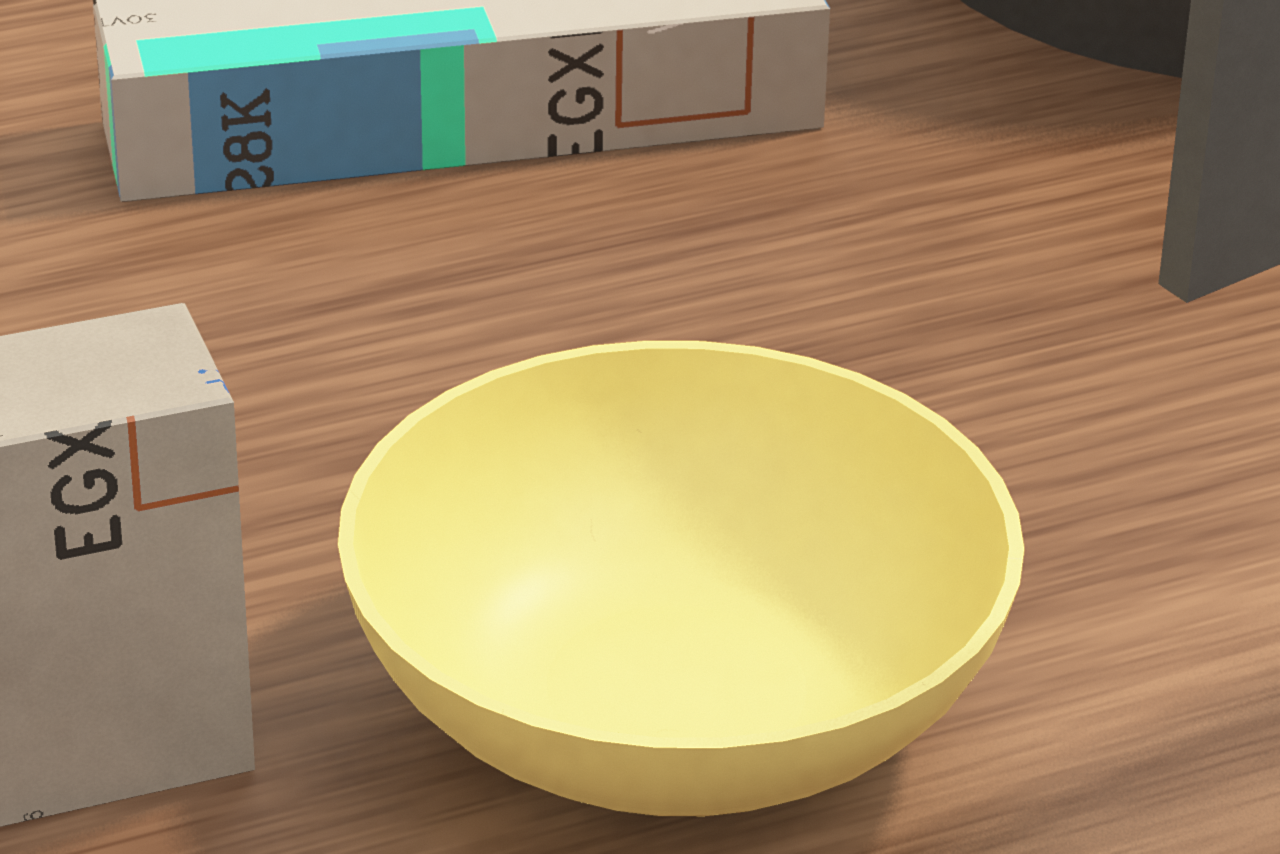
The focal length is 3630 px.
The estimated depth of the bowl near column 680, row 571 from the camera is 787 mm.
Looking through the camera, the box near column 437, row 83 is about 920 mm away.
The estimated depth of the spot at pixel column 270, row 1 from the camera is 931 mm.
